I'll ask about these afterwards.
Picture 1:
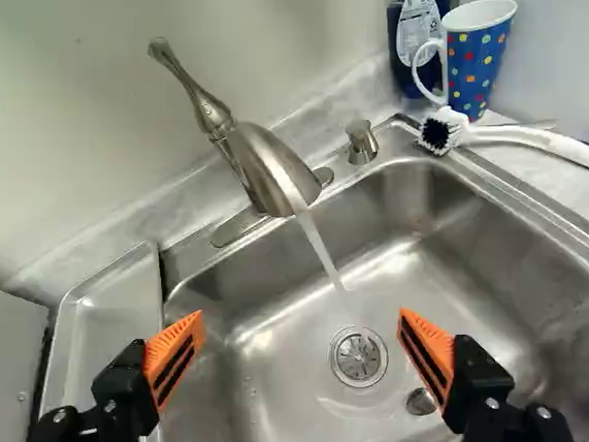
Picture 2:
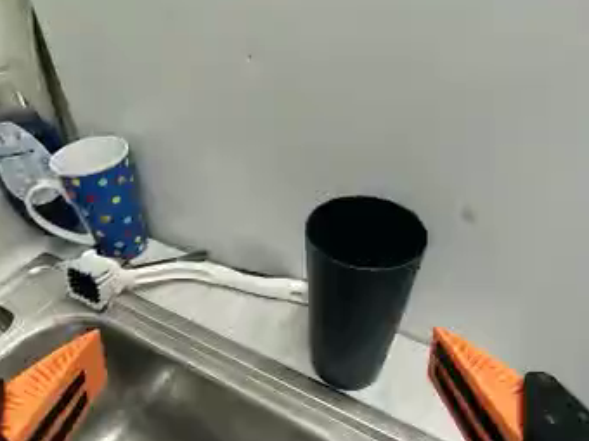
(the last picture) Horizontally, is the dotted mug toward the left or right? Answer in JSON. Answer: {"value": "left"}
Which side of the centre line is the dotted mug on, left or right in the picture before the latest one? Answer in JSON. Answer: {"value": "right"}
